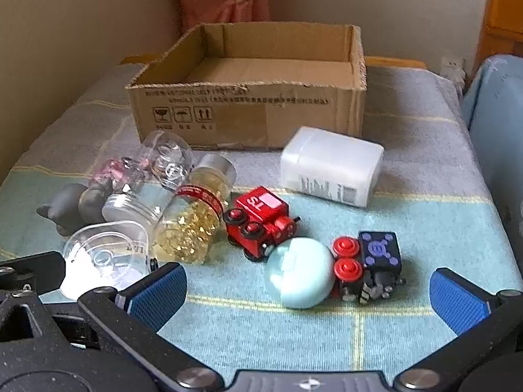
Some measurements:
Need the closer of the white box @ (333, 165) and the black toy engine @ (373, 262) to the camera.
The black toy engine
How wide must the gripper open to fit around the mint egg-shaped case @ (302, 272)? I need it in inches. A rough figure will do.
2 inches
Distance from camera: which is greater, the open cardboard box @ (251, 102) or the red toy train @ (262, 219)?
The open cardboard box
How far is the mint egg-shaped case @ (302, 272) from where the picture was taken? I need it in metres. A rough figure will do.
0.26 metres
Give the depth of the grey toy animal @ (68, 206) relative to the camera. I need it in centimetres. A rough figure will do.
29 centimetres
